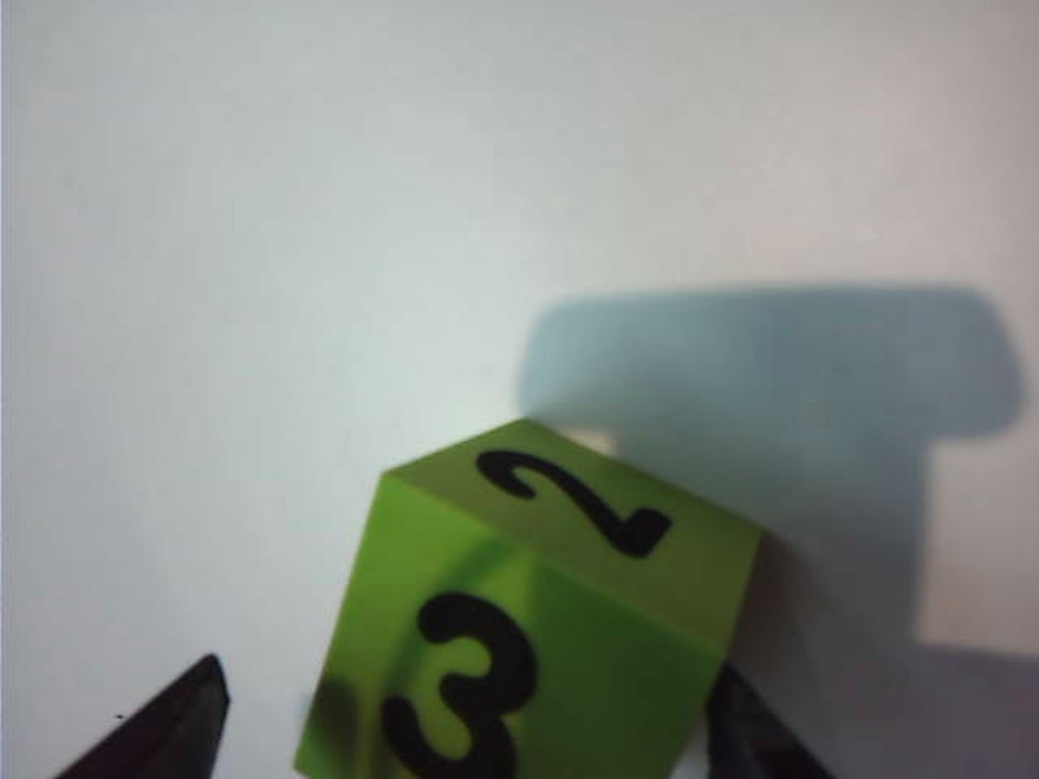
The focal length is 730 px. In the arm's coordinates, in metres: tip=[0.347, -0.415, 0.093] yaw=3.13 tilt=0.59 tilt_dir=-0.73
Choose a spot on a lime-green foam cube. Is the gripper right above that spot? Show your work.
Lime-green foam cube: pixel (530, 625)
Where the gripper would land: (462, 685)
Gap right in the image ≈ 0.010 m
Gap up in the image ≈ 0.010 m
Image right, in the arm's axes = (cos(yaw), sin(yaw)) = (cos(3.13), sin(3.13)) = (-1.000, 0.012)
Image up, in the arm's axes = (-sin(yaw), cos(yaw)) = (-0.012, -1.000)
Move = gap right × image right + gap up × image up = 0.010 × (-1.000, 0.012) + 0.010 × (-0.012, -1.000) = (-0.010, -0.010) m
Target = tip + move = (0.347, -0.415) + (-0.010, -0.010) = (0.337, -0.425) m
Length of the move = √((-0.010)² + (-0.010)²) = 0.014 m
Lined up (within 0.02 m)? 0.014 < 0.02, so yes
